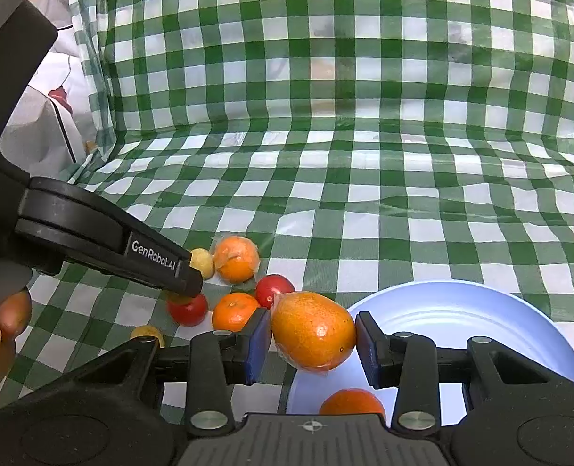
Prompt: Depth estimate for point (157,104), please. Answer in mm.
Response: About 493 mm.

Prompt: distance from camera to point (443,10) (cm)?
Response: The depth is 36 cm.

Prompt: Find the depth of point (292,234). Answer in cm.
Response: Roughly 32 cm from the viewpoint.

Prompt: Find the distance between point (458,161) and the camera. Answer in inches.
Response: Somewhere near 15 in.

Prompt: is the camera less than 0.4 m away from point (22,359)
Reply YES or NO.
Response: YES.

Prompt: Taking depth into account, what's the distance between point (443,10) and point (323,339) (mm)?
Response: Just about 443 mm.

